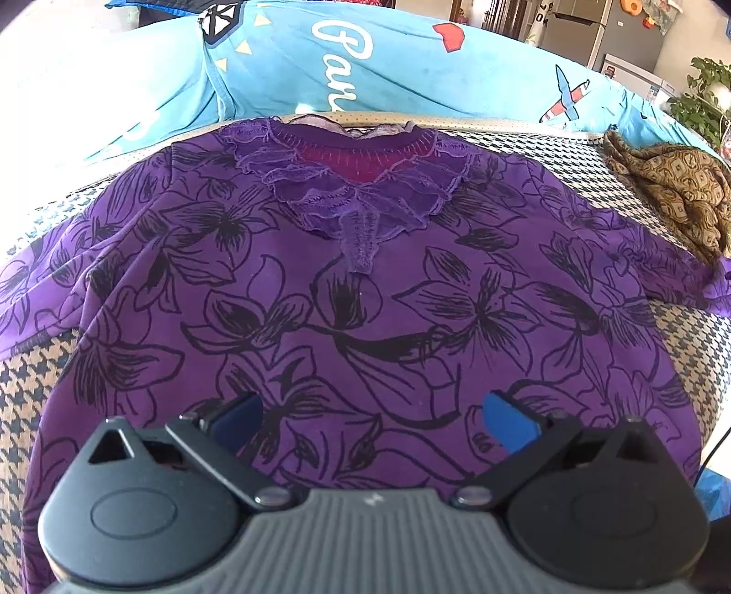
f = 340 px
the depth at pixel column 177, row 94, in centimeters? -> 29.4 cm
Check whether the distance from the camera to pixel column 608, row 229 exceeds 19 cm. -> yep
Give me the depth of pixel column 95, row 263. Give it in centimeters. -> 17.8 cm
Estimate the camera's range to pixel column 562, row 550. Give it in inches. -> 1.6 in
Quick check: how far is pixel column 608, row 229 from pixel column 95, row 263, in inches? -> 18.3 in
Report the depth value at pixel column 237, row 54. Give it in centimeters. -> 29.4 cm
